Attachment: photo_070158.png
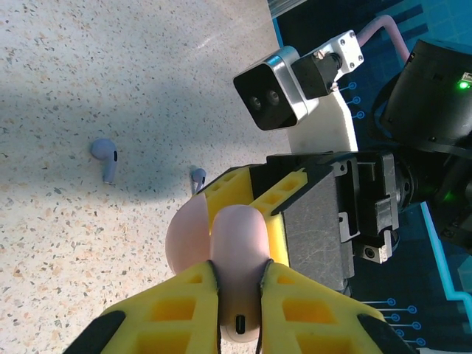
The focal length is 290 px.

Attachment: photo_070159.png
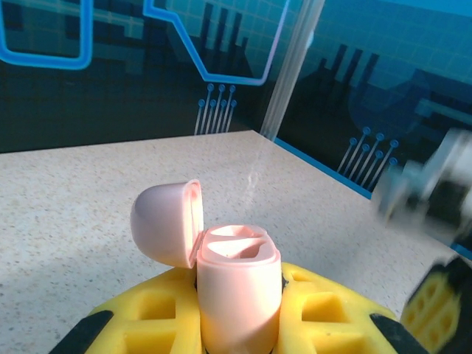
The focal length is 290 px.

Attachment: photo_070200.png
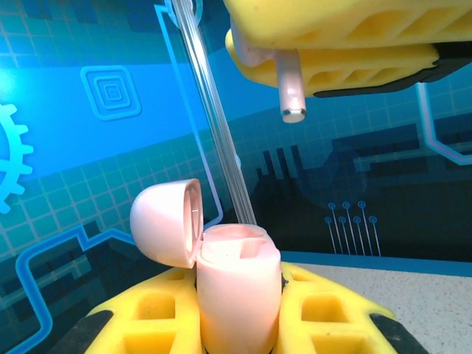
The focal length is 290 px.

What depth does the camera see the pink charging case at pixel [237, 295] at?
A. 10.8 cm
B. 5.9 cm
B. 5.9 cm
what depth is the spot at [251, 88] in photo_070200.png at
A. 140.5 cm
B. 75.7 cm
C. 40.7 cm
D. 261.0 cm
B. 75.7 cm
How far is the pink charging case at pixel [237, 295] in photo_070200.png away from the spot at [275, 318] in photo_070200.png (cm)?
1.1 cm.
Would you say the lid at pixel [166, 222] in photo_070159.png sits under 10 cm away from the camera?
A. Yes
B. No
A. Yes
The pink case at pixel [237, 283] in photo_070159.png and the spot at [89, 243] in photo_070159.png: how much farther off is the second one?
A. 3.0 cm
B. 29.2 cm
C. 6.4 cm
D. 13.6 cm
B. 29.2 cm
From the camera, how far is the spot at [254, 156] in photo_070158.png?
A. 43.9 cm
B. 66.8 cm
A. 43.9 cm
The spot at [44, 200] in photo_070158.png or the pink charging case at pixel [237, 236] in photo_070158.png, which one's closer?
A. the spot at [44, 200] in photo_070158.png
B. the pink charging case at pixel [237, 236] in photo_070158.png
B. the pink charging case at pixel [237, 236] in photo_070158.png
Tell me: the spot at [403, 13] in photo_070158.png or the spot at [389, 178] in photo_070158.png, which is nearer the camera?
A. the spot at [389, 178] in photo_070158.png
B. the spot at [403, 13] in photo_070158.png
A. the spot at [389, 178] in photo_070158.png
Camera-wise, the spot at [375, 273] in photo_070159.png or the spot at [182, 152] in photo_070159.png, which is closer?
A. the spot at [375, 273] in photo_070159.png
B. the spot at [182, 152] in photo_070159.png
A. the spot at [375, 273] in photo_070159.png
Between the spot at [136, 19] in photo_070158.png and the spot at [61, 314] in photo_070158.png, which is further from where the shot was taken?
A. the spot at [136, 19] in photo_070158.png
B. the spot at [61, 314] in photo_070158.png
A. the spot at [136, 19] in photo_070158.png
